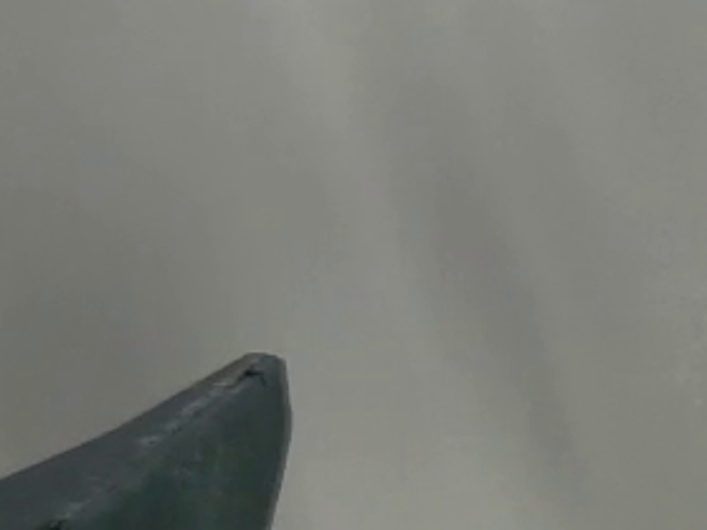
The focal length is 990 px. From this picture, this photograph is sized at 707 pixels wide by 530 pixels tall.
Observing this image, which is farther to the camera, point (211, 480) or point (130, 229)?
point (130, 229)

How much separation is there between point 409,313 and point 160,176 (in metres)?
0.082

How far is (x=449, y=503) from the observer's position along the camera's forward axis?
29.5 centimetres

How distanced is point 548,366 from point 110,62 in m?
0.157

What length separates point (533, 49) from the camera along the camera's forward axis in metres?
0.308

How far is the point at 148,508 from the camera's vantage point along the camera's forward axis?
10.7 centimetres

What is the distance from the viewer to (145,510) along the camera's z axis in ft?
0.347

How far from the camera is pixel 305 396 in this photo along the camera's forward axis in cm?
29.6

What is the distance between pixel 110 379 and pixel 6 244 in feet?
0.154

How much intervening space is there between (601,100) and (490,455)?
117 millimetres

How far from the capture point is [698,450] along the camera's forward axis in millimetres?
300

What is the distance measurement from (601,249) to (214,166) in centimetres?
12.0

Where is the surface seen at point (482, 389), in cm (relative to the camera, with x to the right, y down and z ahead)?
(3.9, 3.7, 29.8)

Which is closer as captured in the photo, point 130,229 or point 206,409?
point 206,409

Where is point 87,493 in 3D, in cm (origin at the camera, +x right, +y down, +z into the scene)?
(-2.4, 2.1, 9.9)

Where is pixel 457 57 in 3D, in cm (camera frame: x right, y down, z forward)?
(3.3, -6.5, 30.7)

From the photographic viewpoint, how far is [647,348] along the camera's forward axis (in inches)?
11.88

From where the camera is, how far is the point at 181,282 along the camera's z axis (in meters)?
0.297

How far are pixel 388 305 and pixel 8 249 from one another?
0.349ft

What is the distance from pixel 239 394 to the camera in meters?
0.134

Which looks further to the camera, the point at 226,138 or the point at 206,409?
the point at 226,138
